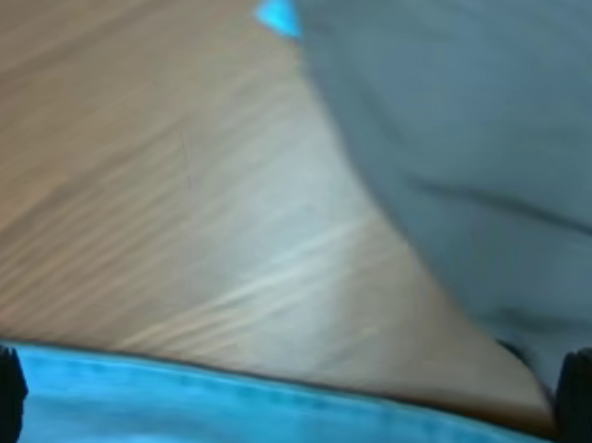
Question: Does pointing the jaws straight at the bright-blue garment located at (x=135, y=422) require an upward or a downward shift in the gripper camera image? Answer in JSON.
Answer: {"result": "down"}

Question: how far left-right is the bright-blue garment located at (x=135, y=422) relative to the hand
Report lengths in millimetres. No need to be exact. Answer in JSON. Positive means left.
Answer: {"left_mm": 106}

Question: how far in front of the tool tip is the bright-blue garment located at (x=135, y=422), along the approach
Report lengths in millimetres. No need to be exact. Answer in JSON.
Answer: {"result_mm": 210}

